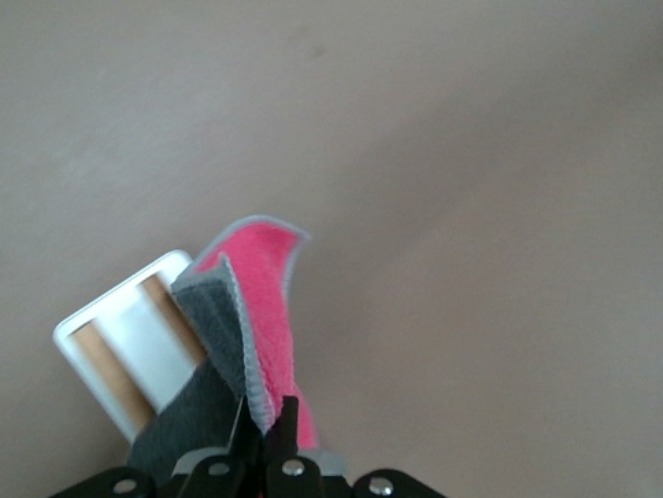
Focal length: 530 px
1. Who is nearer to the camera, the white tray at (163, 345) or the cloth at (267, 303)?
The cloth.
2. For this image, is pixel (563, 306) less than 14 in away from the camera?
No.
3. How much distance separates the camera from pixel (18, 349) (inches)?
~13.8 in.
